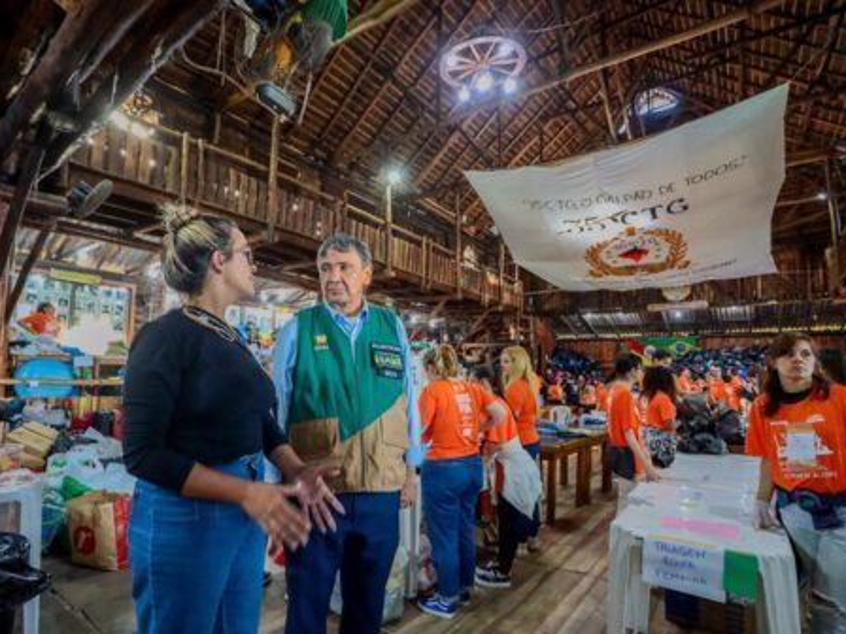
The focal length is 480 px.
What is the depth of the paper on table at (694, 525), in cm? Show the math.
Edge pixels: (660, 520), (738, 532)
Actual size ≈ 38.7 cm
Apparent size = sqrt((738 - 660)^2 + (532 - 520)^2) = 79 px
Distance from the camera = focal length * actual size / apparent size = 480 * 38.7 / 79 = 235.1 cm
